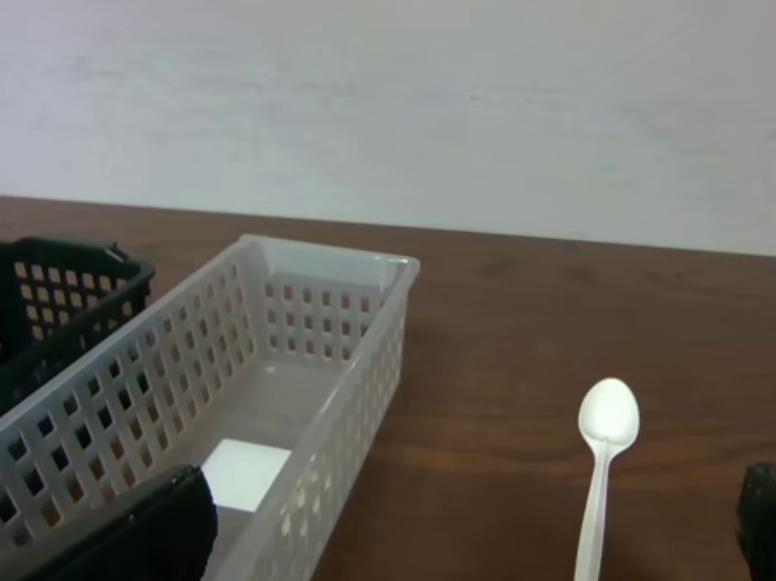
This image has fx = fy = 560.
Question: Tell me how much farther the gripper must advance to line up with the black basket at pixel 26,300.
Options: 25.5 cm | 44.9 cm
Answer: 25.5 cm

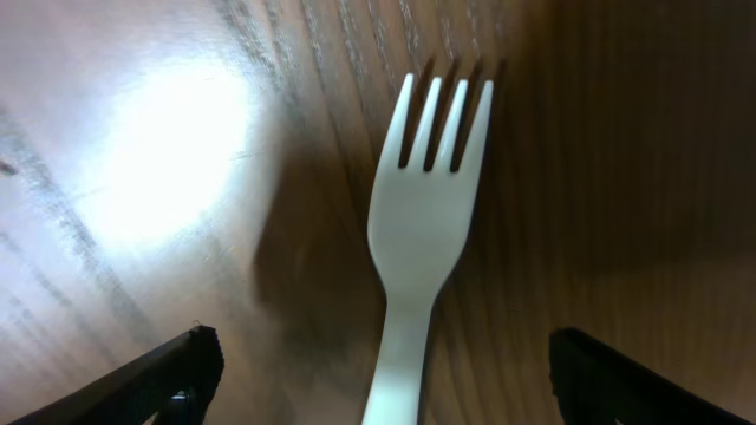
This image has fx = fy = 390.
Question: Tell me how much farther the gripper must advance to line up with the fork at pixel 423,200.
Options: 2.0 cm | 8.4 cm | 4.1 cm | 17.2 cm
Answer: 2.0 cm

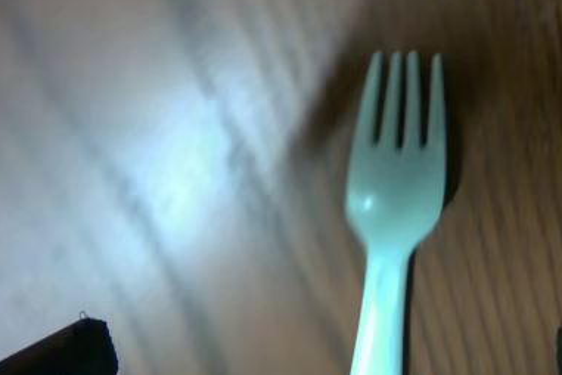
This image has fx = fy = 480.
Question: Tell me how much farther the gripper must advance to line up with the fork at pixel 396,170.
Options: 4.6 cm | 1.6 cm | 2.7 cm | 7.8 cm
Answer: 4.6 cm

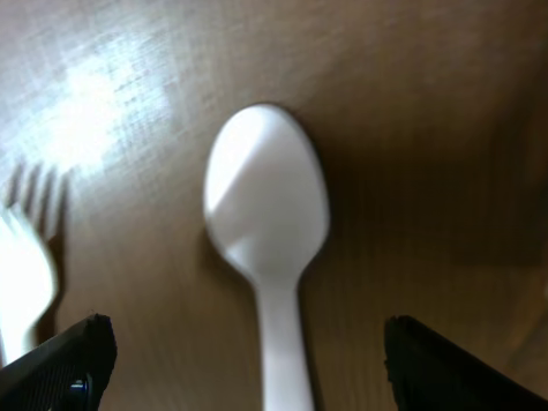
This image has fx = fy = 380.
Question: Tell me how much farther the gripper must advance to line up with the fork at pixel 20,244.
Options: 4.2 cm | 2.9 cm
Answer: 4.2 cm

